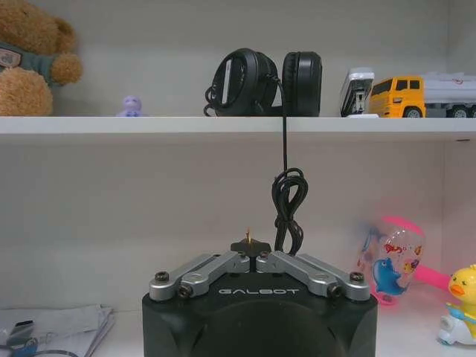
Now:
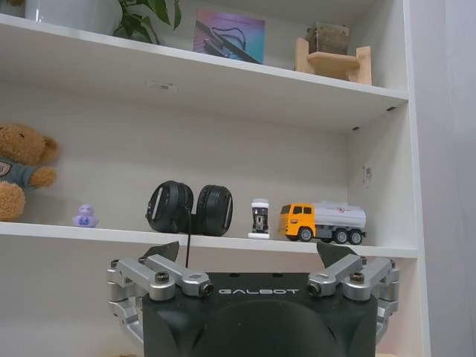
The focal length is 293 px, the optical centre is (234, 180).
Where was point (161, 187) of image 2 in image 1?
[228, 60]
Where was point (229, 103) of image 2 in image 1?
out of view
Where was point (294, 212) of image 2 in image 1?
[398, 88]
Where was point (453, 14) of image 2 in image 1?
out of view
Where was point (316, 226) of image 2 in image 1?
[426, 105]
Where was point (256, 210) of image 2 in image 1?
[357, 83]
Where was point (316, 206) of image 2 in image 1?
[425, 78]
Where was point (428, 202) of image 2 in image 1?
out of view
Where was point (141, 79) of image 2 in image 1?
out of view
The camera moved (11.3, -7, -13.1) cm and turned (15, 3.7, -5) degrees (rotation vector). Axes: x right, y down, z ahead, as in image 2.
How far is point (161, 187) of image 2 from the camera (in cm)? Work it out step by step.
In image 1: (228, 60)
Lens distortion: small
With the camera's turn undone = (228, 60) rotated by (-15, -3.7, 5) degrees = (217, 142)
Disparity in x = 217 - 161 = 56 px
Pixels from centre = 217 - 234 = -17 px
Depth = (focal length * move right - pixels from centre * move ahead) / disparity = (293 * 11.3 - (-17) * (-13.1)) / 56 = (3310.9 - 222.7) / 56 = 3088.2 / 56 = 55.1 cm
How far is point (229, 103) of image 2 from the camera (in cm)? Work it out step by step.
In image 1: out of view, so can't triangulate
Depth ~ 72.1 cm
